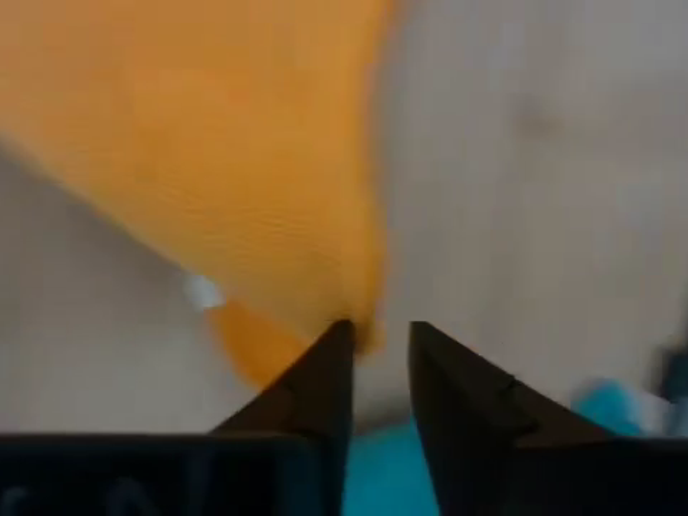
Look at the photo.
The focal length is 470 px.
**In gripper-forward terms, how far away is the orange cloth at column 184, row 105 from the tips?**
20 mm

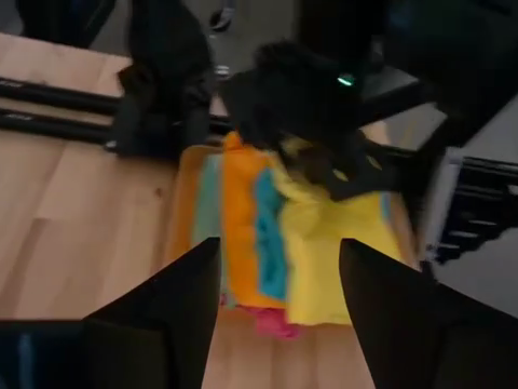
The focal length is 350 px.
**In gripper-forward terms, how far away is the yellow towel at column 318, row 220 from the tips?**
170 mm

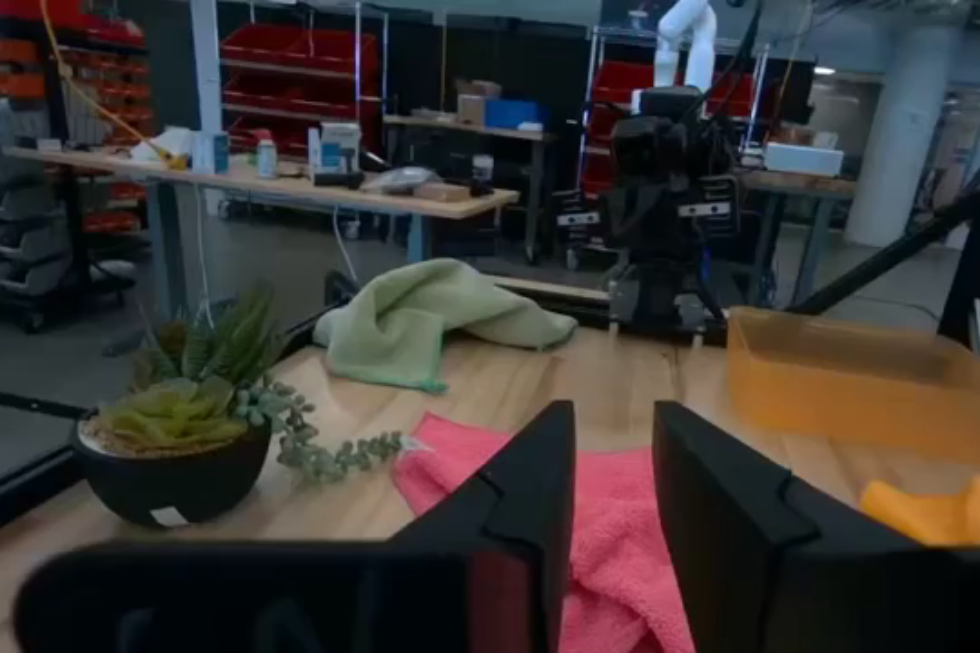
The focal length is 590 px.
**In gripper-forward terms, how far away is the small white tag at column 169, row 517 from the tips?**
177 mm

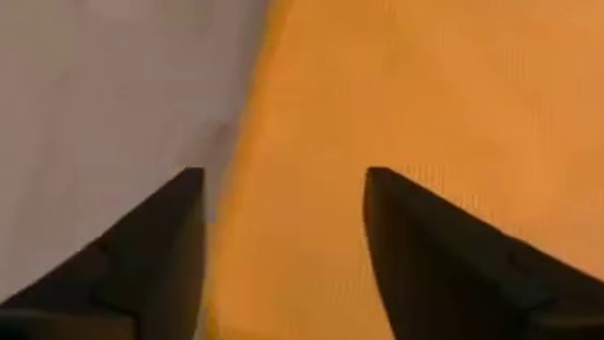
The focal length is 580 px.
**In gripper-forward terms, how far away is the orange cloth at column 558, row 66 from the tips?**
111 mm

